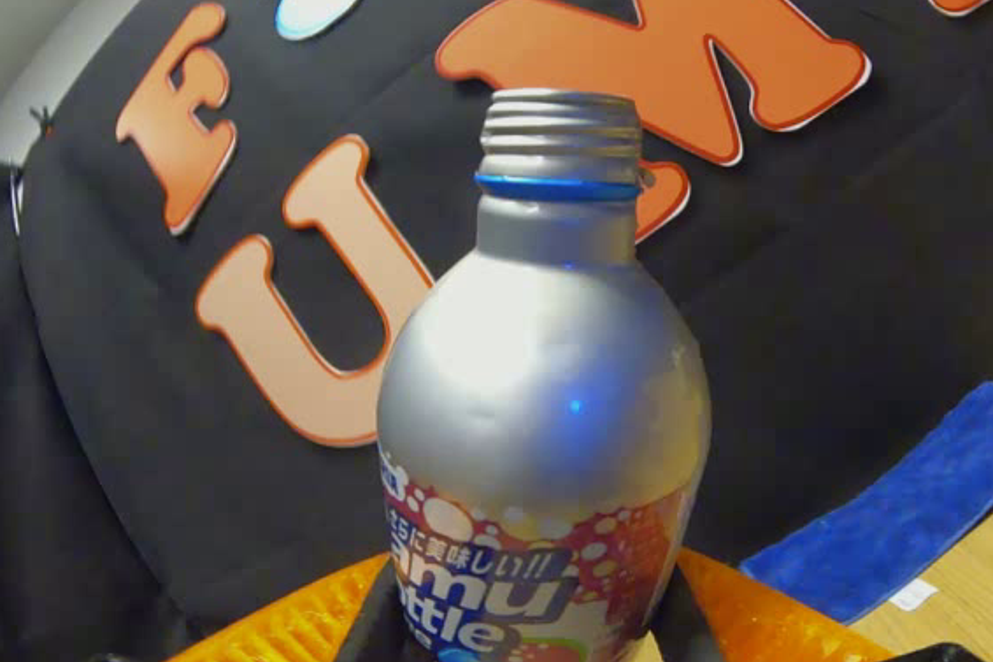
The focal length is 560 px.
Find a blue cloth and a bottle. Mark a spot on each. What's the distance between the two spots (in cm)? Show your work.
Blue cloth: pixel (869, 545), depth ≈ 33.2 cm
Bottle: pixel (542, 410), depth ≈ 8.0 cm
Offset in the image plane ≈ 31.9 cm
Depth offset = 33.2 - 8.0 = 25.2 cm
Distance = sqrt(offset in the image plane^2 + depth offset^2) = sqrt(31.9^2 + 25.2^2) = 40.7 cm
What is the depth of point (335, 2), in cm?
54.2
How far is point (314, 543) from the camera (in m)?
0.56
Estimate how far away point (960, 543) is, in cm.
27.4
